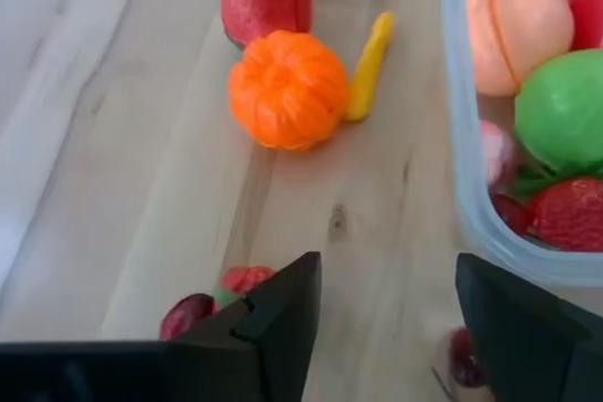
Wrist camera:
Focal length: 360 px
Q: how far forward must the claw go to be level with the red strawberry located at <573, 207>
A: 2.8cm.
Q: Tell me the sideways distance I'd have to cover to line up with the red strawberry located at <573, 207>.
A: 7.0cm right.
